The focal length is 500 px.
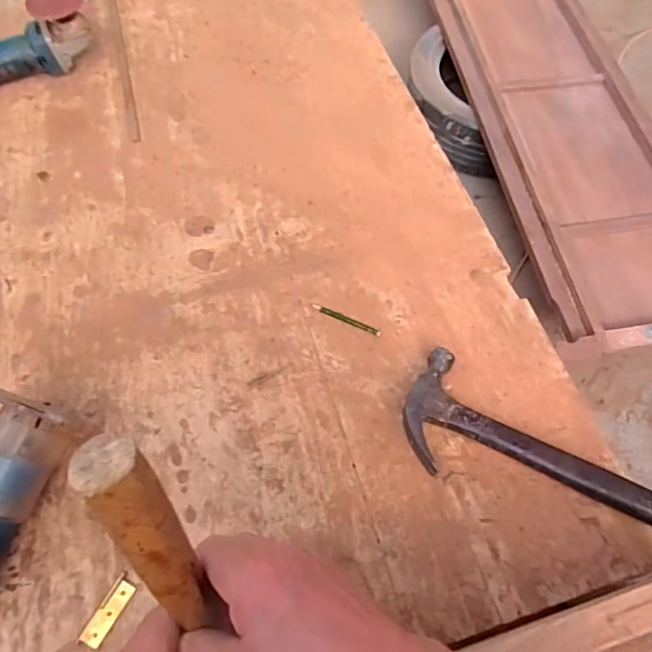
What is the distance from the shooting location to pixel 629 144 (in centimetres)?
143.7

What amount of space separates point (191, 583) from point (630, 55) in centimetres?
229.6

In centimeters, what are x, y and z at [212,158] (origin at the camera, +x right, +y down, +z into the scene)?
(-16.8, -24.8, 76.4)

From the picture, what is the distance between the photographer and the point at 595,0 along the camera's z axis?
80.30 inches

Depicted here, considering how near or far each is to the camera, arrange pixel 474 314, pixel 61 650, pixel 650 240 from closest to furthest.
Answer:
pixel 61 650, pixel 474 314, pixel 650 240

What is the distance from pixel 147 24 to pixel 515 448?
3.052 ft

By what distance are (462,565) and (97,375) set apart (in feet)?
1.50

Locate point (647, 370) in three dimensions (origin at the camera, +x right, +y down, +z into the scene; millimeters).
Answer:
(850, 118, 1306)

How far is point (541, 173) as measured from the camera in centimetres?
139.9

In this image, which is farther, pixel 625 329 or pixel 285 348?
pixel 625 329

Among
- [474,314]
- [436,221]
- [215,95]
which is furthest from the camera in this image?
[215,95]

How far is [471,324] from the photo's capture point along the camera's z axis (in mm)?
608

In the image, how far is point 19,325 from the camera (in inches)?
25.16

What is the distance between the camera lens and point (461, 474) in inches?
20.93

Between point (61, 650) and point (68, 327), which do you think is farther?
point (68, 327)

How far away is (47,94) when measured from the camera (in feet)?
2.80

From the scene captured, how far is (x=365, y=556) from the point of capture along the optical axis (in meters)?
0.50

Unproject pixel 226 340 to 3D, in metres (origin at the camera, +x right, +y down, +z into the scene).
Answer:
(-0.120, 0.018, 0.617)

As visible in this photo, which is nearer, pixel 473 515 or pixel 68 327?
pixel 473 515

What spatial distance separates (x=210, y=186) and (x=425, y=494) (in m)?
0.51

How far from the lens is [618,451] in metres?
1.23

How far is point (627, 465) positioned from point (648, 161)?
834mm

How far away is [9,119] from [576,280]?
3.962 ft
